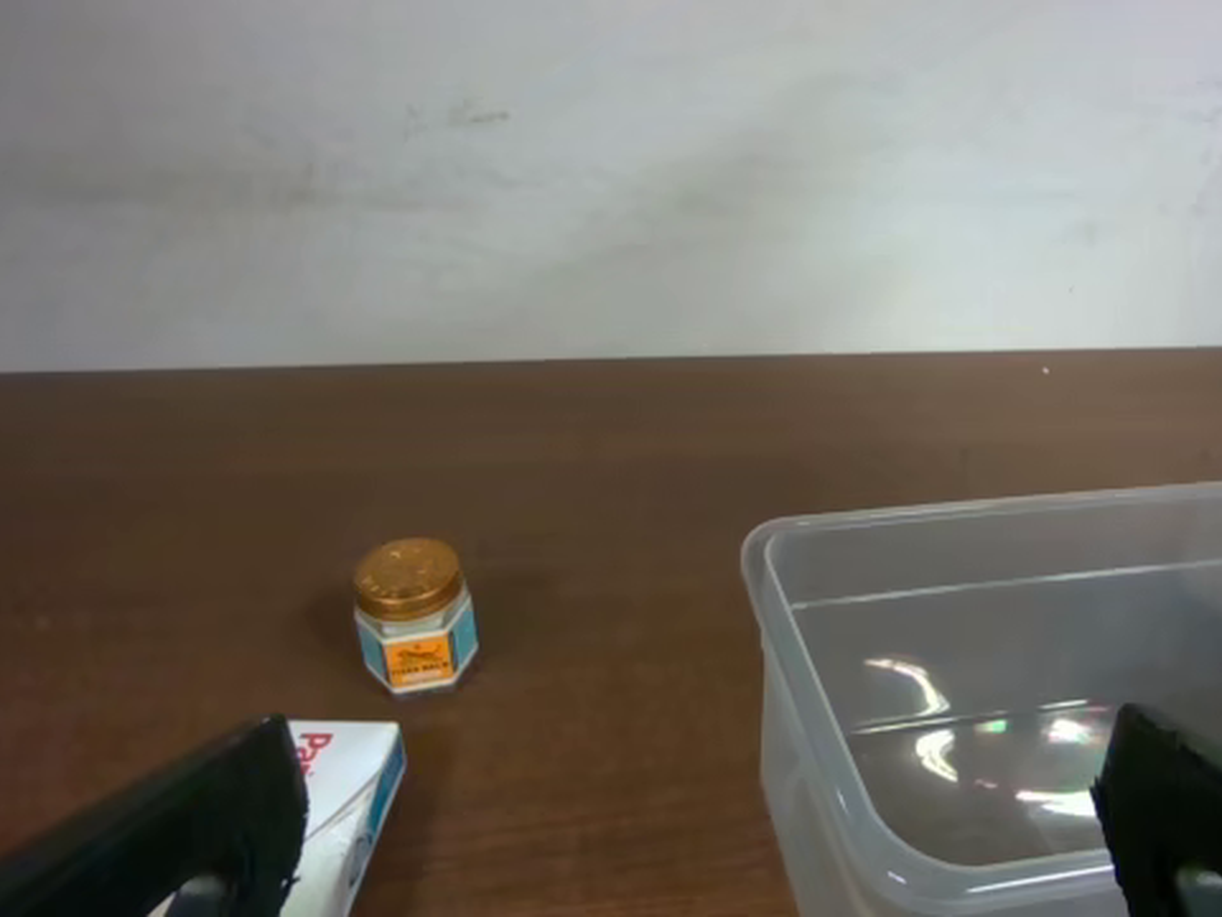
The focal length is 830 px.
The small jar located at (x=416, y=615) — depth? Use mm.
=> 305 mm
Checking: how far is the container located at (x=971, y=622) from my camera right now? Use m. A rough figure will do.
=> 0.30 m
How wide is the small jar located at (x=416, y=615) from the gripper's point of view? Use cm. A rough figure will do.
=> 4 cm
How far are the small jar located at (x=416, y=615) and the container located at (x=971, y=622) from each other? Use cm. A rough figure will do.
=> 20 cm
